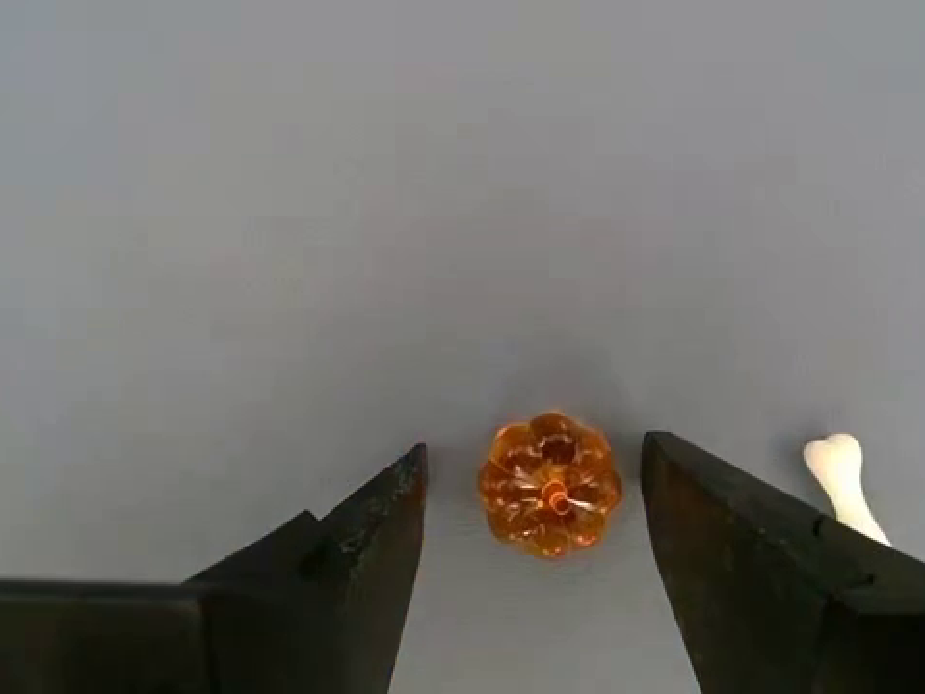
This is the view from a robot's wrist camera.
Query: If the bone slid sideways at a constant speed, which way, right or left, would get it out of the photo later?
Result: left
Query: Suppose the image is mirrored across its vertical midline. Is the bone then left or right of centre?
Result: left
